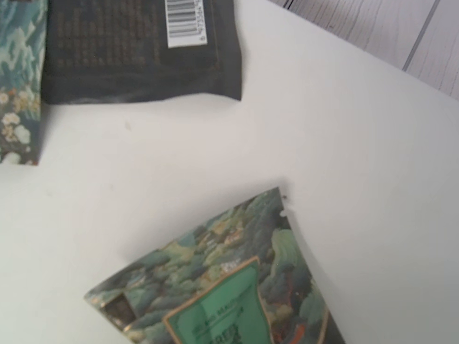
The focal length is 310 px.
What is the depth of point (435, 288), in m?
0.117
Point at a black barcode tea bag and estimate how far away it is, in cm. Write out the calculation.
Position in the image: (141, 23)
Edge pixels: (48, 23), (234, 19)
Size in pixels = √((234 − 48)² + (23 − 19)²) = 186 px
Real size ≈ 7.7 cm
Depth = focal length × real size / size in pixels = 310 × 7.7 / 186 = 12.8 cm
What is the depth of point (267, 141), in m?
0.127
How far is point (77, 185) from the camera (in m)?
0.115
